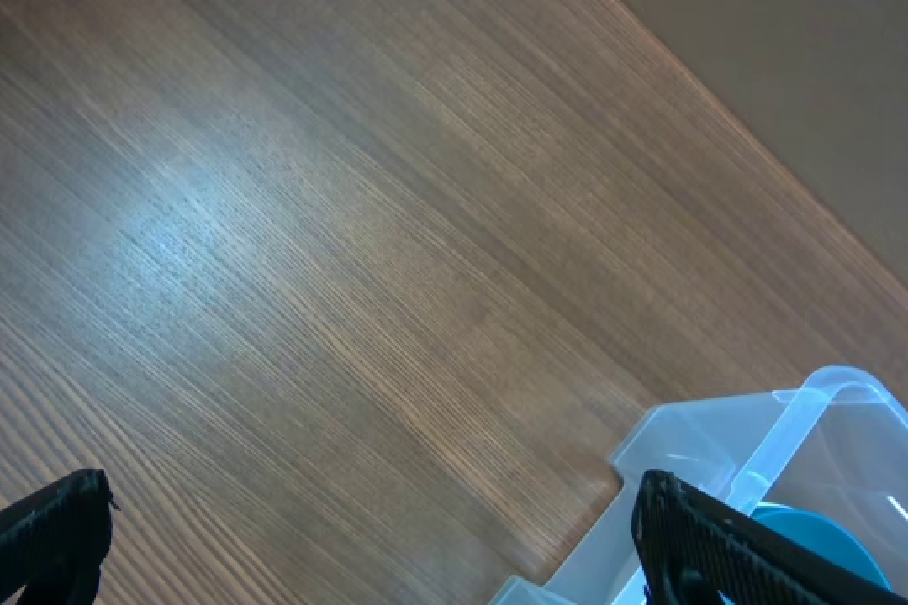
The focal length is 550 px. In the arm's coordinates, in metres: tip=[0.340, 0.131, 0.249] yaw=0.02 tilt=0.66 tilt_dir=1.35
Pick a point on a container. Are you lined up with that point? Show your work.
Container: at (809, 473)
Going straight down, the gripper lands at: (298, 429)
Offset right in the image ≈ 0.313 m
Offset up in the image ≈ -0.023 m
Image right, in the arm's axes = (cos(yaw), sin(yaw)) = (cos(0.02), sin(0.02)) = (1.000, 0.020)
Image up, in the arm's axes = (-sin(yaw), cos(yaw)) = (-0.020, 1.000)
Move = offset right * image right + offset up * image up = 0.313 * (1.000, 0.020) + (-0.023) * (-0.020, 1.000) = (0.313, -0.017) m
New position = tip + move = (0.340, 0.131) + (0.313, -0.017) = (0.653, 0.114) m
Length of the move = sqrt(0.313^2 + (-0.017)^2) = 0.313 m
Lined up (within 0.02 m)? 0.313 >= 0.02, so no
